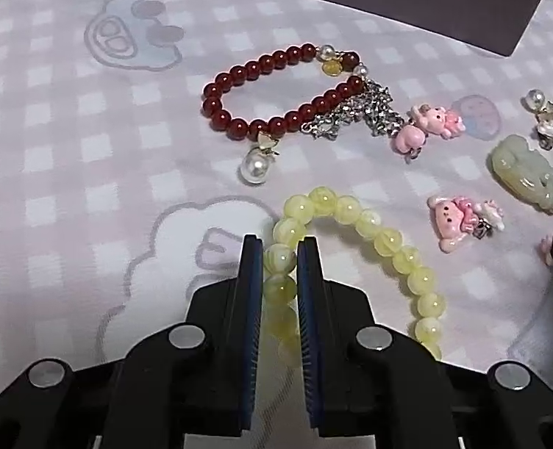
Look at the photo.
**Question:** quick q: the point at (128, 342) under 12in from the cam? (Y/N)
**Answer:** Y

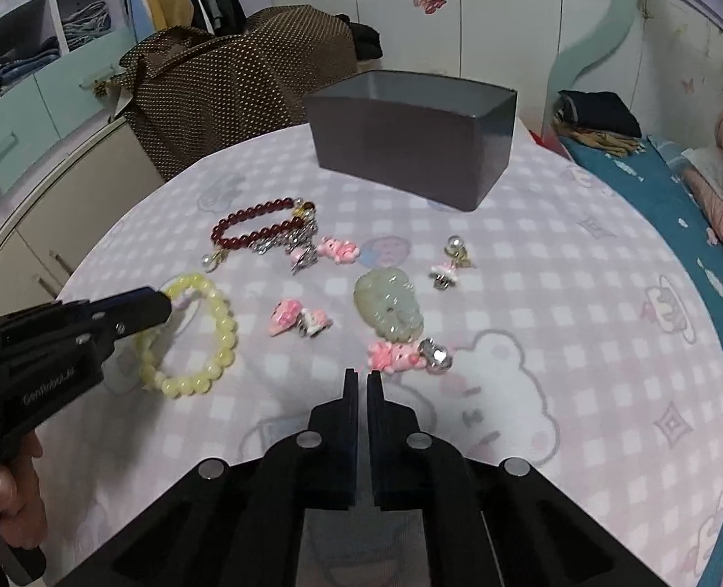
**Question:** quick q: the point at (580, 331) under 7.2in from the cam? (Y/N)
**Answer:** Y

